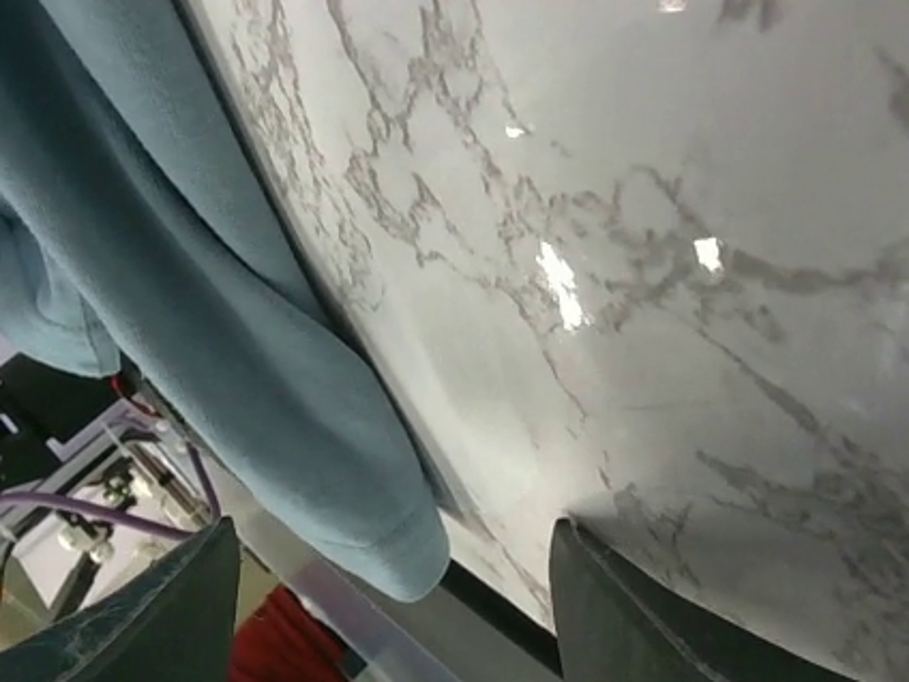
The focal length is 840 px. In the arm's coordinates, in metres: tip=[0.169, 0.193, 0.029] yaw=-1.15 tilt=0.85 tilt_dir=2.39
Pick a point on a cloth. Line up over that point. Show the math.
Cloth: at (18, 35)
Spot straight below the gripper: (486, 453)
Error right in the image ≈ -0.083 m
Error up in the image ≈ 0.055 m
Image right, in the arm's axes = (cos(yaw), sin(yaw)) = (cos(-1.15), sin(-1.15)) = (0.408, -0.913)
Image up, in the arm's axes = (-sin(yaw), cos(yaw)) = (0.913, 0.408)
Move = error right · image right + error up · image up = -0.083 · (0.408, -0.913) + 0.055 · (0.913, 0.408) = (0.016, 0.098) m
Target = tip + move = (0.169, 0.193) + (0.016, 0.098) = (0.185, 0.291) m
Distance to move = √(0.016² + 0.098²) = 0.099 m
Lined up before moving (within 0.02 m)? 0.099 ≥ 0.02, so no
